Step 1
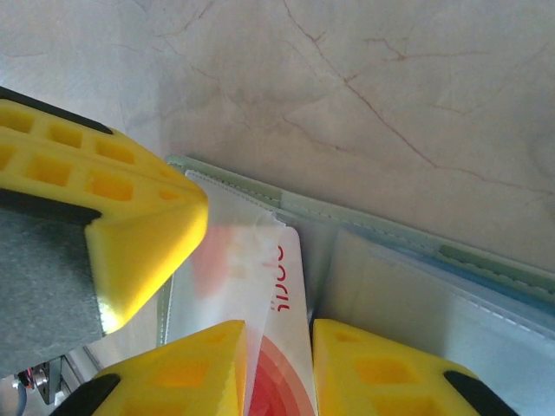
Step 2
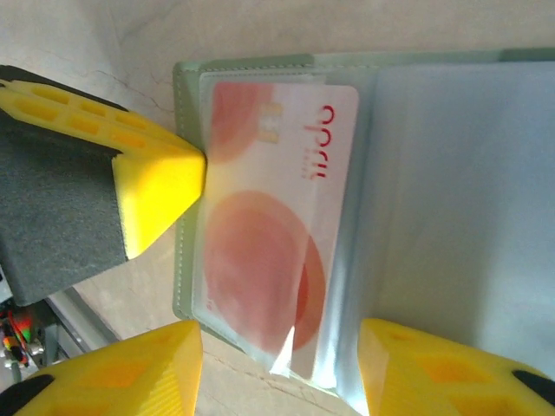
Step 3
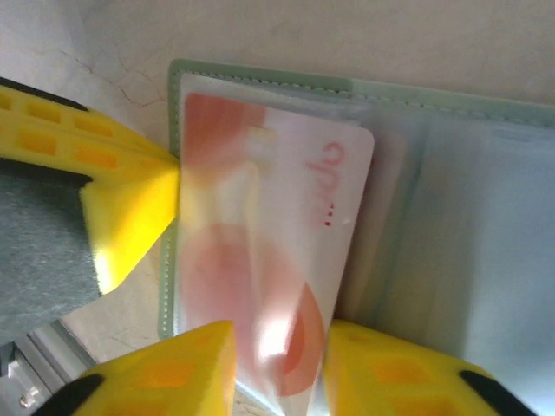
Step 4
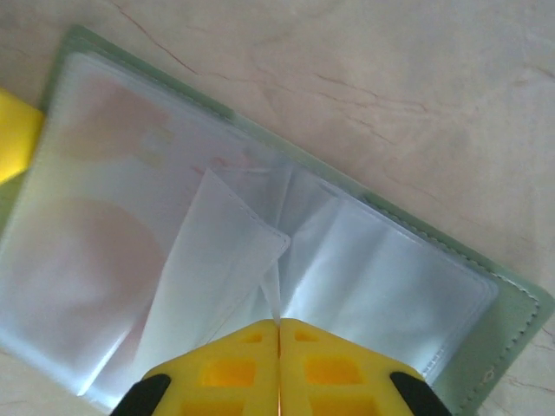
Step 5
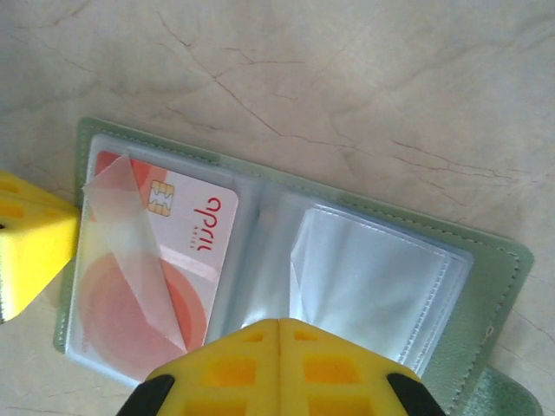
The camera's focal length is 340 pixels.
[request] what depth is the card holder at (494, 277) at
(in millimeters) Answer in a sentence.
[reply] From the lens, the card holder at (494, 277) is about 105 mm away.
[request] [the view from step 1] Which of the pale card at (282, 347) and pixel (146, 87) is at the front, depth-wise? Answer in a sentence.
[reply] Looking at the pale card at (282, 347) and pixel (146, 87), the camera sits closer to the pale card at (282, 347).
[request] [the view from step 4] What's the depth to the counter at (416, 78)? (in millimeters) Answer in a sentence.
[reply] The counter at (416, 78) appears at a camera distance of 92 mm.
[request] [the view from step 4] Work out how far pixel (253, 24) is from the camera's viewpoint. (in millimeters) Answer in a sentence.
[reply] In camera coordinates, pixel (253, 24) has a depth of 97 mm.
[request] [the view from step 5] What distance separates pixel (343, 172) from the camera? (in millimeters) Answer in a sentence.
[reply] Pixel (343, 172) sits 111 mm from the camera.
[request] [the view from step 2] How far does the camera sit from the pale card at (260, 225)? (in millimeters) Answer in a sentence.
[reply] The depth of the pale card at (260, 225) is 108 mm.
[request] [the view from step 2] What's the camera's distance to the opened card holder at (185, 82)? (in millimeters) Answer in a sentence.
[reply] The distance between the camera and the opened card holder at (185, 82) comes out to 129 mm.
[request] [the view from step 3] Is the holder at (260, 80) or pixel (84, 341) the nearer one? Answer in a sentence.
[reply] In the comparison between the holder at (260, 80) and pixel (84, 341), the closer to the camera is the holder at (260, 80).
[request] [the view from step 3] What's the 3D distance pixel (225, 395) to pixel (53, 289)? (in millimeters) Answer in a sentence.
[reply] Pixel (53, 289) lies at a distance from pixel (225, 395) of about 49 mm.
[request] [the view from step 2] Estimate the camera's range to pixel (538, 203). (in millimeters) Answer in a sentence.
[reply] Pixel (538, 203) has a depth from the camera of 70 mm.
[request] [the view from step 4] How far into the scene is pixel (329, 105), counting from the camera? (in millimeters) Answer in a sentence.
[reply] Pixel (329, 105) is at a depth of 97 mm.
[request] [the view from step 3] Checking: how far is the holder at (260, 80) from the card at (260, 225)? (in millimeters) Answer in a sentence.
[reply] The 3D distance between the holder at (260, 80) and the card at (260, 225) comes to 39 mm.
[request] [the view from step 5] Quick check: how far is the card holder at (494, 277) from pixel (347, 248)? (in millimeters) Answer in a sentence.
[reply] Measured in 3D, the distance from the card holder at (494, 277) to pixel (347, 248) is 46 mm.
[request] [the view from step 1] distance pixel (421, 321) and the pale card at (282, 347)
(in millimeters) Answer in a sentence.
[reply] Measured in 3D, the distance from pixel (421, 321) to the pale card at (282, 347) is 42 mm.
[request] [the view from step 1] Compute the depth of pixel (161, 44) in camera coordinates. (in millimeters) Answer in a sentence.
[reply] Along the camera's viewing axis, pixel (161, 44) is 131 mm out.
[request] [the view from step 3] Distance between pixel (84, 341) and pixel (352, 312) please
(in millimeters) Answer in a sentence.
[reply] The estimated distance from pixel (352, 312) to pixel (84, 341) is 171 mm.
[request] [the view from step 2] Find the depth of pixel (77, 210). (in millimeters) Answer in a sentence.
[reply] Pixel (77, 210) lies at roughly 93 mm from the camera.
